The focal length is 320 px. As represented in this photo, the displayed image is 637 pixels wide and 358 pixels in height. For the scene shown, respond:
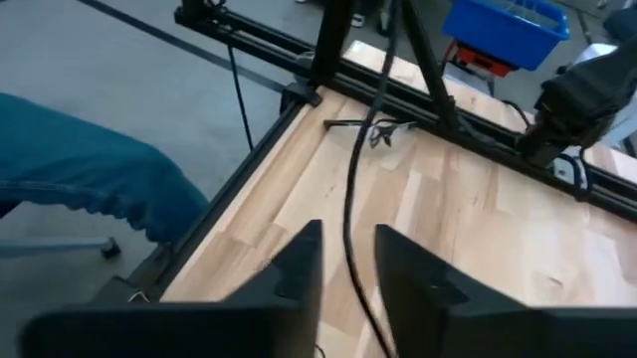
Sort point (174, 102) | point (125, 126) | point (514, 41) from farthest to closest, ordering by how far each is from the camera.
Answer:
point (514, 41) → point (174, 102) → point (125, 126)

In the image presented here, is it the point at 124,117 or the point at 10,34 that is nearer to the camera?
the point at 124,117

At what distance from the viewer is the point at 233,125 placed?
57.34 inches

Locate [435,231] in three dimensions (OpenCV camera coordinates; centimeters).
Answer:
(14.5, 6.3, 40.4)

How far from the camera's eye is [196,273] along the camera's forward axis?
31.2 centimetres

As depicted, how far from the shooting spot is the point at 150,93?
1467 mm

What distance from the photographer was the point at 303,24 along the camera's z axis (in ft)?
6.803

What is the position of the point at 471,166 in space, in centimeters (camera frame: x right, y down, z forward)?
(23.2, -2.2, 49.0)

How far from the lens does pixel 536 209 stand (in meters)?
0.466

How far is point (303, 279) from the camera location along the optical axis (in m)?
0.066

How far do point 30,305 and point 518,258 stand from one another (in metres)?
1.195

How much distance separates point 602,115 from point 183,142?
132.3 centimetres

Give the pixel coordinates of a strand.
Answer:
(350, 169)

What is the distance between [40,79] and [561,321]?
74.31 inches

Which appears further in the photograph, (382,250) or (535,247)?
(535,247)

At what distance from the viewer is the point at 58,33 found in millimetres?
1579

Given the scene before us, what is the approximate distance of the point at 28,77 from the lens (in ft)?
4.518

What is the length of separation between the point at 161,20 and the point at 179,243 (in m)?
1.940
